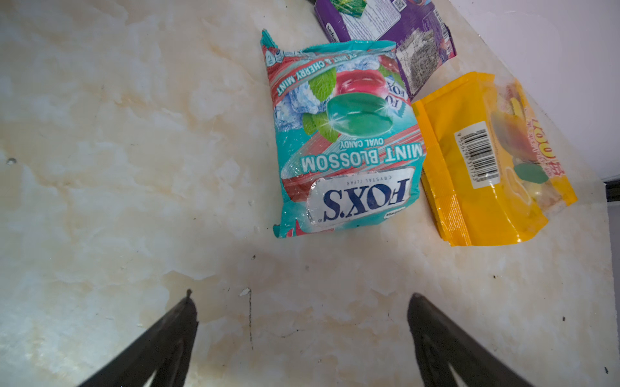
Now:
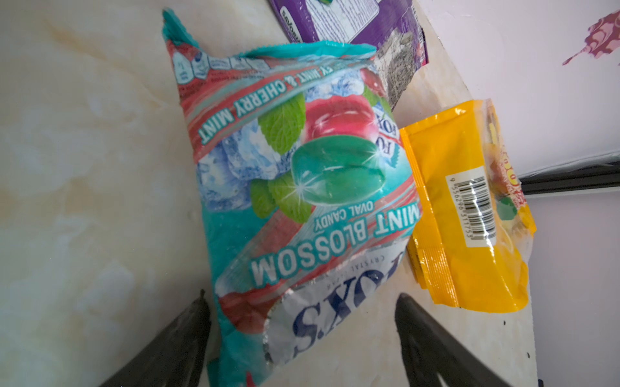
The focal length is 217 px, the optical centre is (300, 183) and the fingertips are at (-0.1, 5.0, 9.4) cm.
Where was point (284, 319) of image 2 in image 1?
[318, 193]
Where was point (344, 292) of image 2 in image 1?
[359, 193]
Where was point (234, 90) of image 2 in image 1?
[296, 66]
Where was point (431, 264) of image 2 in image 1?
[447, 212]
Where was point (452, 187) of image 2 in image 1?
[459, 140]
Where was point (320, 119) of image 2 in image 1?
[345, 82]
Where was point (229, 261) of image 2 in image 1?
[289, 157]
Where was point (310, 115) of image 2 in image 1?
[339, 80]
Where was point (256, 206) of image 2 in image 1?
[305, 128]
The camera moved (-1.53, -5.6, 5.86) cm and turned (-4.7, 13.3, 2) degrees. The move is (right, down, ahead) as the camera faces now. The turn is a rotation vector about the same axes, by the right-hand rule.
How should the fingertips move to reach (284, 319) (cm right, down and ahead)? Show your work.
Same point in image 1: (318, 193)
Lens distortion: small
With the camera's turn undone = (318, 193) rotated by (4.7, -13.3, -2) degrees = (267, 175)
Parallax in y = 175 - 319 = -144 px
Pixels from centre = 175 - 183 = -8 px
Depth = (focal length * move down - pixels from centre * move ahead) / parallax = (217 * (-5.6) - (-8) * 5.86) / (-144) = (-1215.2 - (-46.88)) / (-144) = -1168.32 / (-144) = 8.1 cm
Right of the camera ≈ -0.6 cm
Down from the camera ≈ 4.8 cm
Offset = (right, down, depth) - fingertips = (-0.6, 4.8, 8.1) - (-0.1, 5.0, 9.4) = (-0.5, -0.2, -1.3) cm
Between the fingers? yes
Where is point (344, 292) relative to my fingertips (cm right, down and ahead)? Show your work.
Same point in image 1: (359, 193)
Lens distortion: small
With the camera's turn undone = (359, 193) rotated by (4.7, -13.3, -2) degrees = (307, 174)
Parallax in y = 174 - 292 = -118 px
Pixels from centre = 174 - 183 = -9 px
Depth = (focal length * move down - pixels from centre * move ahead) / parallax = (217 * (-5.6) - (-9) * 5.86) / (-118) = (-1215.2 - (-52.74)) / (-118) = -1162.46 / (-118) = 9.9 cm
Right of the camera ≈ 2.0 cm
Down from the camera ≈ 4.7 cm
Offset = (right, down, depth) - fingertips = (2.0, 4.7, 9.9) - (-0.1, 5.0, 9.4) = (2.1, -0.3, 0.5) cm
Between the fingers? maybe
